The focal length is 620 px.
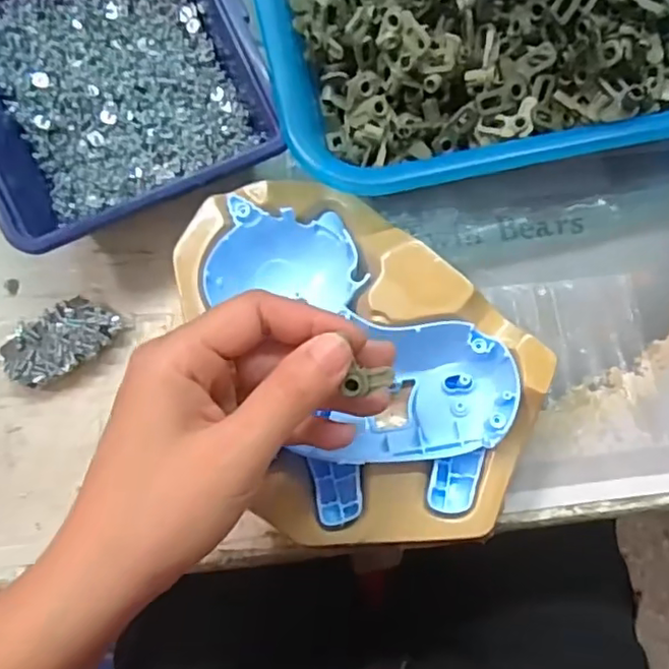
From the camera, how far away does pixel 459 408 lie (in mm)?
298

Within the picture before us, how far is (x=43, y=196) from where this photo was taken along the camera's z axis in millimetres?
350

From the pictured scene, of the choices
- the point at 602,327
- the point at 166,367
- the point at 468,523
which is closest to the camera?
the point at 166,367

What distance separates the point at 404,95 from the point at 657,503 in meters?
0.254

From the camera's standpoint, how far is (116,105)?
35.6 cm

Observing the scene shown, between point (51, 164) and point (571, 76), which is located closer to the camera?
point (571, 76)

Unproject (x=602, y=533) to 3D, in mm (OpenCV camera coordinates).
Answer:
(196, 145, 435)

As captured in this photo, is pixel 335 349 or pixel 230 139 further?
pixel 230 139

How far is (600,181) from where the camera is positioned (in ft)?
1.166

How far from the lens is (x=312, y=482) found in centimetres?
29.3

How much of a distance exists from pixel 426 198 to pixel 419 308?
9.8 cm

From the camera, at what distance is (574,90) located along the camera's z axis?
1.044 ft

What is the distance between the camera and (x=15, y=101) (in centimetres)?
34.5

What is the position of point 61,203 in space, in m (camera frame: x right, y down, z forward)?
(-0.141, -0.068, 0.343)

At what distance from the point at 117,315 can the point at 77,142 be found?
0.318ft

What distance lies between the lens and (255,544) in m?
0.321

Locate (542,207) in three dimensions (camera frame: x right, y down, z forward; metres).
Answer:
(0.121, -0.073, 0.354)

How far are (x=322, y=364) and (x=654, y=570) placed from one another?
96.7cm

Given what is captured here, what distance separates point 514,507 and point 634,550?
2.636 feet

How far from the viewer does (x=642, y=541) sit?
0.969 meters

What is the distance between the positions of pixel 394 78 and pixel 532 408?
0.181m

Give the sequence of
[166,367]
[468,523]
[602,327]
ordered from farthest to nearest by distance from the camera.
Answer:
[602,327] → [468,523] → [166,367]

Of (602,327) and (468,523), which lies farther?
(602,327)
